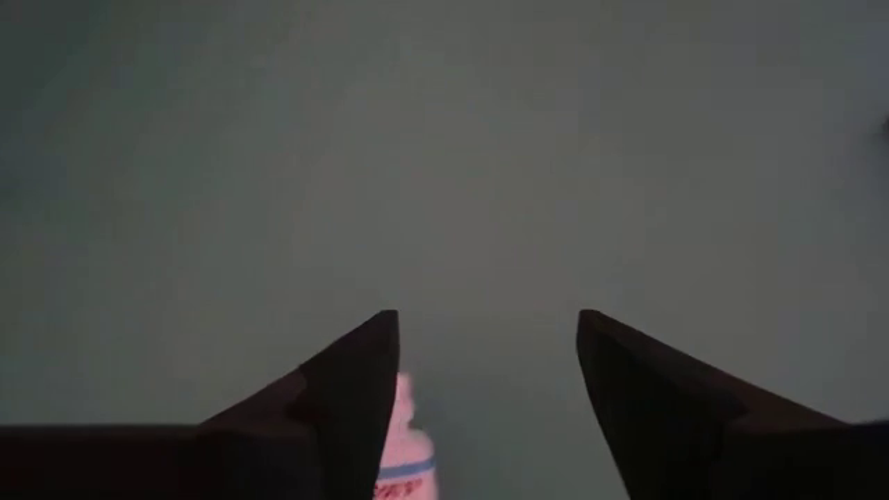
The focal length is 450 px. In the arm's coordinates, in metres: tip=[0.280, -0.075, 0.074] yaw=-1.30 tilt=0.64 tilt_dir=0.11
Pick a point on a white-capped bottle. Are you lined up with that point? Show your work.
White-capped bottle: pixel (406, 479)
Going straight down, the gripper lands at: (450, 354)
Gap right in the picture ≈ -0.018 m
Gap up in the picture ≈ -0.042 m
Picture right, in the arm's axes = (cos(yaw), sin(yaw)) = (cos(-1.30), sin(-1.30)) = (0.267, -0.964)
Picture up, in the arm's axes = (-sin(yaw), cos(yaw)) = (0.964, 0.267)
Move = gap right · picture right + gap up · picture up = -0.018 · (0.267, -0.964) + (-0.042) · (0.964, 0.267) = (-0.045, 0.006) m
Goal = tip + move = (0.280, -0.075) + (-0.045, 0.006) = (0.235, -0.069) m
Length of the move = √((-0.045)² + 0.006²) = 0.045 m
Lined up (within 0.02 m)? 0.045 ≥ 0.02, so no
